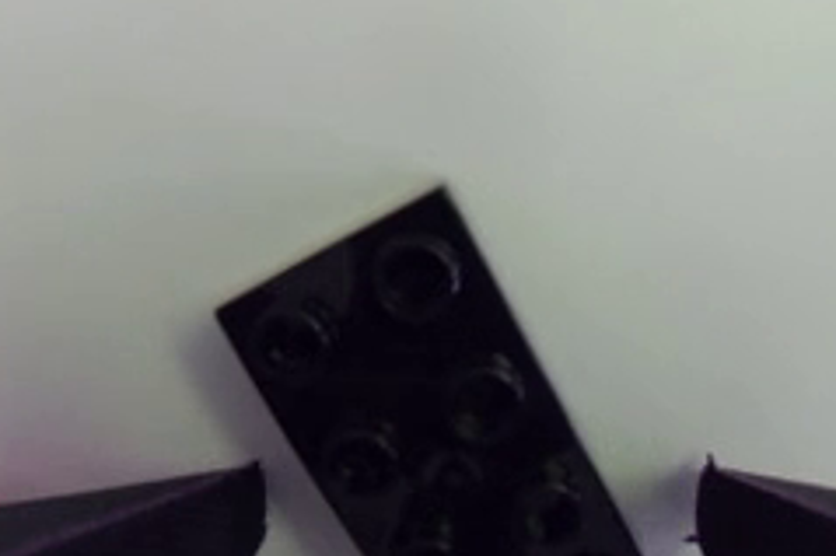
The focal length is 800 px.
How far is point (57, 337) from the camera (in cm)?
11.0
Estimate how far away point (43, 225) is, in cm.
10.7
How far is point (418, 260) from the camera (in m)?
0.105
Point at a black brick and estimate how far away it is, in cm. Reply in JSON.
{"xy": [445, 424], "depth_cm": 10.7}
